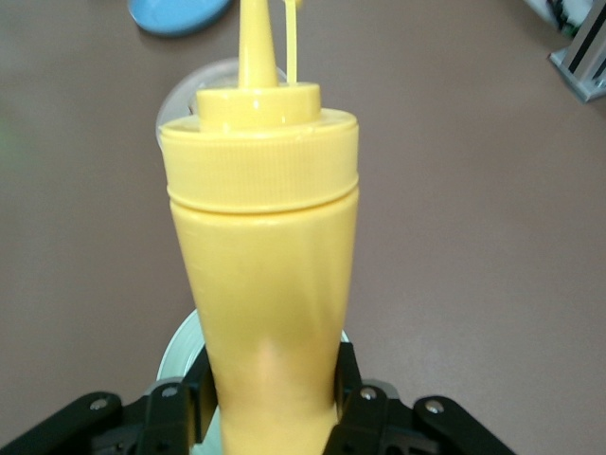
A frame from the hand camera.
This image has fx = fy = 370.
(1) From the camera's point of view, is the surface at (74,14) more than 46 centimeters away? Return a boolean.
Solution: True
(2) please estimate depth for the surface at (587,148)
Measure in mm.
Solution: 408 millimeters
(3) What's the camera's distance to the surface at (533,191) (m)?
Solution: 0.397 meters
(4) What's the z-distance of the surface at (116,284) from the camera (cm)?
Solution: 44.2 centimeters
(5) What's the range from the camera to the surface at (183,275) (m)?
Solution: 0.431 meters
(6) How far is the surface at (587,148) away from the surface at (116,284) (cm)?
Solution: 56.9 centimeters
